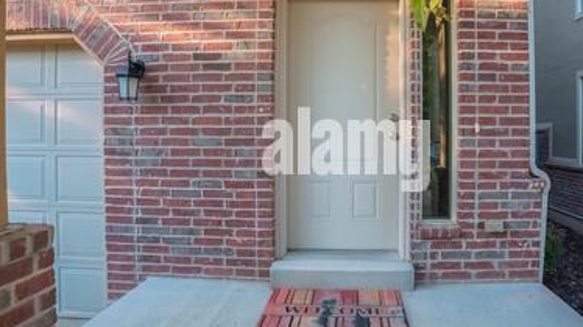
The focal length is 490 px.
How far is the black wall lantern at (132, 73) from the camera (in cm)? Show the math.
Edge pixels: (135, 57), (122, 100)
True size: about 30.6 cm
Size in pixels = sqrt((135 - 122)^2 + (100 - 57)^2) = 45 px
Depth = focal length * true size / size in pixels = 490 * 30.6 / 45 = 333.2 cm
